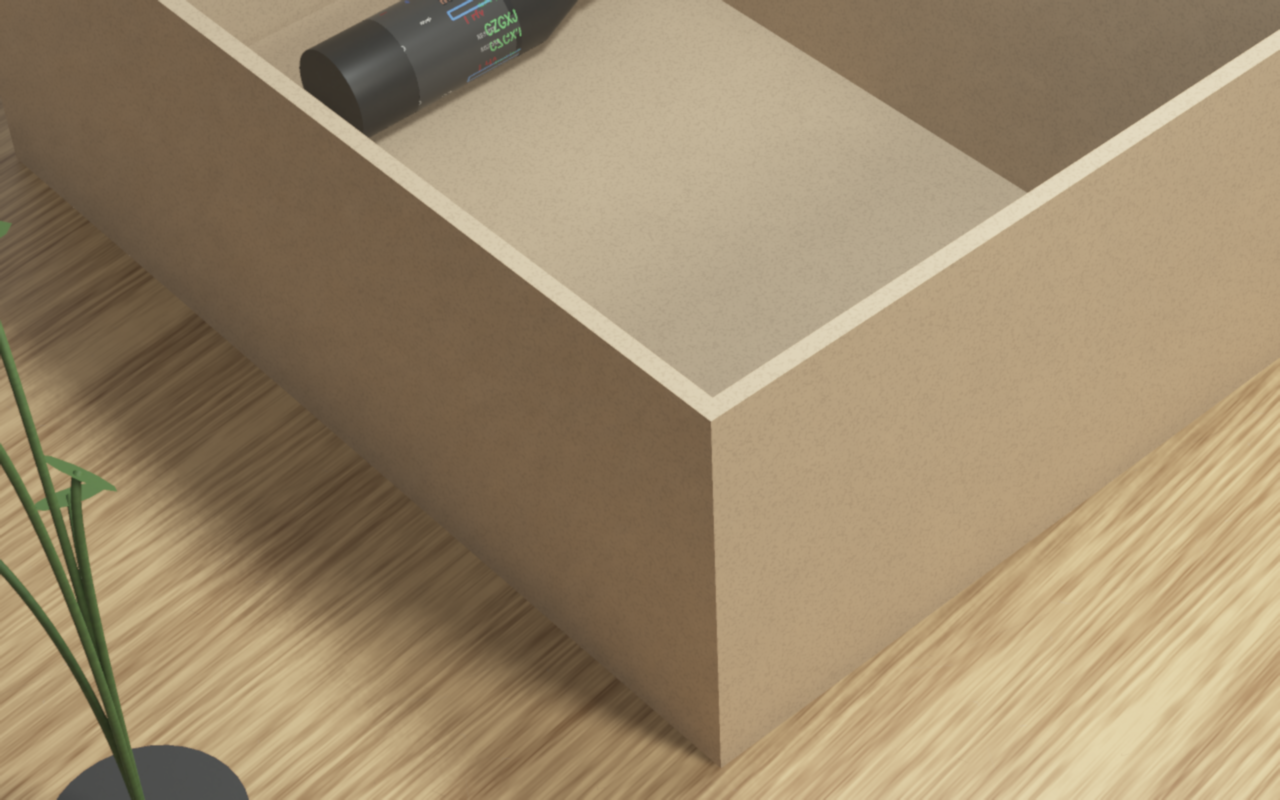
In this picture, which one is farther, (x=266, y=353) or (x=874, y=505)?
(x=266, y=353)

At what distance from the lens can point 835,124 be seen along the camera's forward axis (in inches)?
60.08

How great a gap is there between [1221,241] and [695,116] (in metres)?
0.374

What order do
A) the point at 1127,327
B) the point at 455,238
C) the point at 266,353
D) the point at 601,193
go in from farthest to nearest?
the point at 601,193, the point at 266,353, the point at 1127,327, the point at 455,238

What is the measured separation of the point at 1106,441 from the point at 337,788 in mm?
404

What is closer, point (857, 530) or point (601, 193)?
point (857, 530)

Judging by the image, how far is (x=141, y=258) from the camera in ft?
4.789

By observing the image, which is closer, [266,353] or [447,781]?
[447,781]

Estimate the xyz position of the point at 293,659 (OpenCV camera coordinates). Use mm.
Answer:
(-163, 122, 1260)

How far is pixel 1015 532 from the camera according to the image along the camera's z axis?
4.199 ft

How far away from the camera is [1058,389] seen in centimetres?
123.3

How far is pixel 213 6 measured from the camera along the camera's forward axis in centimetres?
156.6

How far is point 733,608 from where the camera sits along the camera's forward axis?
1.138 metres

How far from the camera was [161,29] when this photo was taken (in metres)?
1.281

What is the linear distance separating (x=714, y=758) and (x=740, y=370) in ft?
0.829

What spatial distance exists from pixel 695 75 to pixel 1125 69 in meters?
0.295

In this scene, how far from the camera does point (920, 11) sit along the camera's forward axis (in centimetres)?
147.0

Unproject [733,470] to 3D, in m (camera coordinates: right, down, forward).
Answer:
(0.038, 0.028, 1.080)

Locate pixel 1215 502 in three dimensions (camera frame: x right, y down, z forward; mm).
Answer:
(281, 50, 1309)

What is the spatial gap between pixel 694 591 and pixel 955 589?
0.601 feet

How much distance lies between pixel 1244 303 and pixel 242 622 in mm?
513

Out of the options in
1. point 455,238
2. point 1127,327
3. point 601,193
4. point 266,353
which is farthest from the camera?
point 601,193

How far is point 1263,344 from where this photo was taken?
1.358 m
